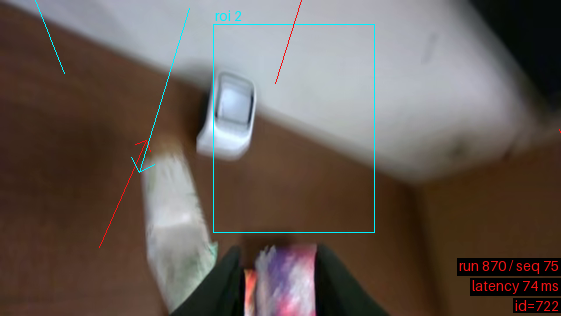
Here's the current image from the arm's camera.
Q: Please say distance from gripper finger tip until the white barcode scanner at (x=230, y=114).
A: 43.8 centimetres, roughly.
